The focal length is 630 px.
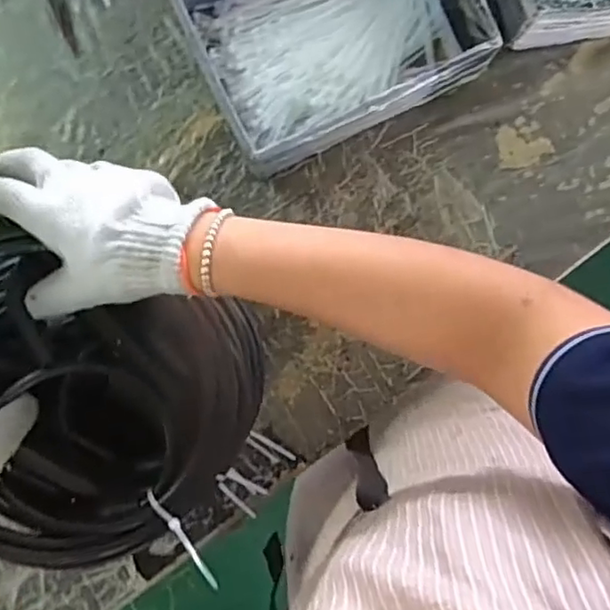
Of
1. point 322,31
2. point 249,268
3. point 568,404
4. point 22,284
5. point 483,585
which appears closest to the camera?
point 483,585

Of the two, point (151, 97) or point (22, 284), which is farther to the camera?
point (151, 97)

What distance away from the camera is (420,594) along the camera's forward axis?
24.6 cm

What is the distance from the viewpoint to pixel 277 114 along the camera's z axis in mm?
578

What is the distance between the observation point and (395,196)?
2.019 ft

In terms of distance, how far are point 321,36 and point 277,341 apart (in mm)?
297

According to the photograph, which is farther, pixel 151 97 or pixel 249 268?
pixel 151 97

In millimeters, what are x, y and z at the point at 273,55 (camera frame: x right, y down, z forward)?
(-30, -239, 584)

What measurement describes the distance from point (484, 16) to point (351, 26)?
122 mm

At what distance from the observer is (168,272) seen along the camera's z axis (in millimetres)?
371

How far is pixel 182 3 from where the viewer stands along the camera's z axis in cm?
54.6

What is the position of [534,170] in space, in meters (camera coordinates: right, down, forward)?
(0.230, -0.136, 0.618)

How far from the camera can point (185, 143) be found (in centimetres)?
60.7

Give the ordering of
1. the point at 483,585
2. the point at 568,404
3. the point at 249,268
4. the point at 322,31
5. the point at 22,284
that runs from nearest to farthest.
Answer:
1. the point at 483,585
2. the point at 568,404
3. the point at 249,268
4. the point at 22,284
5. the point at 322,31

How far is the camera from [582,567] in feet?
0.79

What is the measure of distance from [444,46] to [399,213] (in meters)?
0.17

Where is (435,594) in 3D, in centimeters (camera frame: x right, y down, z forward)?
(4.9, 10.8, 24.2)

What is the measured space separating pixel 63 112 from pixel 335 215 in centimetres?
28.4

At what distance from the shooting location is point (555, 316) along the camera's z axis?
0.32 metres

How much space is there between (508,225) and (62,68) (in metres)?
0.47

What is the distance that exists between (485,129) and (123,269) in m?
0.41

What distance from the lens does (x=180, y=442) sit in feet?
1.52

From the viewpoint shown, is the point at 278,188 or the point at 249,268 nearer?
the point at 249,268
